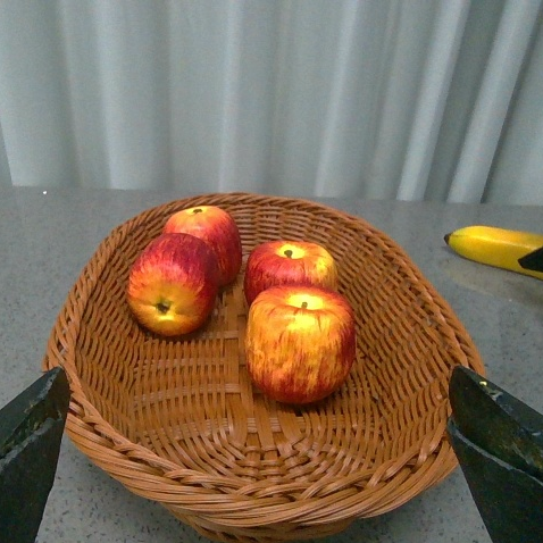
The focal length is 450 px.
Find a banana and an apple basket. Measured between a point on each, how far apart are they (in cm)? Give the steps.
Banana: pixel (495, 247), depth ≈ 47.0 cm
Apple basket: pixel (167, 414), depth ≈ 27.5 cm
Difference in the image plane ≈ 34.4 cm
Depth difference = 47.0 - 27.5 = 19.5 cm
Distance = √(difference in the image plane² + depth difference²) = √(34.4² + 19.5²) = 39.5 cm
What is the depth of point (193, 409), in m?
0.279
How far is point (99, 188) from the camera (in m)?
0.699
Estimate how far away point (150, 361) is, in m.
0.319
